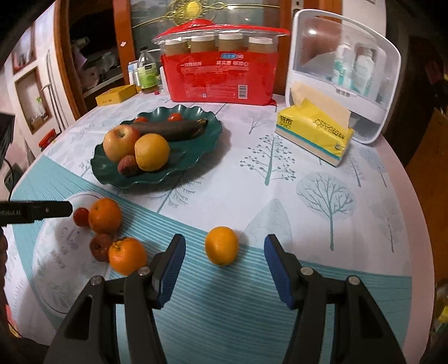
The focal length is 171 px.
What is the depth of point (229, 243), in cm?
14.3
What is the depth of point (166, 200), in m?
0.205
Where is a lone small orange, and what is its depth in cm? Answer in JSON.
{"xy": [221, 249], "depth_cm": 14.0}
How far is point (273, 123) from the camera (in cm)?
32.8
